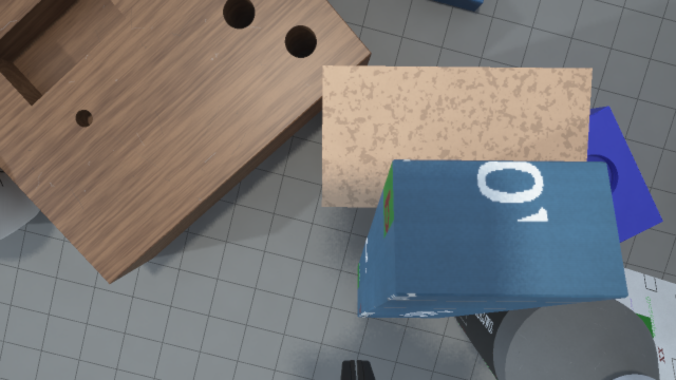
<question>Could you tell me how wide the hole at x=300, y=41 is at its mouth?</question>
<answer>1.6 centimeters</answer>
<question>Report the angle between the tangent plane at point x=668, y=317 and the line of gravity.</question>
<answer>51 deg</answer>
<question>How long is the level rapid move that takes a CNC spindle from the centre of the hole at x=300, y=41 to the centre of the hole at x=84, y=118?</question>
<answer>11.8 centimeters</answer>
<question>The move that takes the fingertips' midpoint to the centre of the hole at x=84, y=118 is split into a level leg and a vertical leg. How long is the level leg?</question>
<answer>16.2 centimeters</answer>
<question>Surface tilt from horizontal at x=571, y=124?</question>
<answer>0 deg</answer>
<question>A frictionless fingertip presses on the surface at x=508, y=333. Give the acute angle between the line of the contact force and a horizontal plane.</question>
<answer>0 deg</answer>
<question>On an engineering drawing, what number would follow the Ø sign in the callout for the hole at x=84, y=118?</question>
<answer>0.9 centimeters</answer>
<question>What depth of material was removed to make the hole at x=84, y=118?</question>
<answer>1.2 centimeters</answer>
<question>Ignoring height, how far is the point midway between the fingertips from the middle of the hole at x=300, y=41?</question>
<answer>12.9 centimeters</answer>
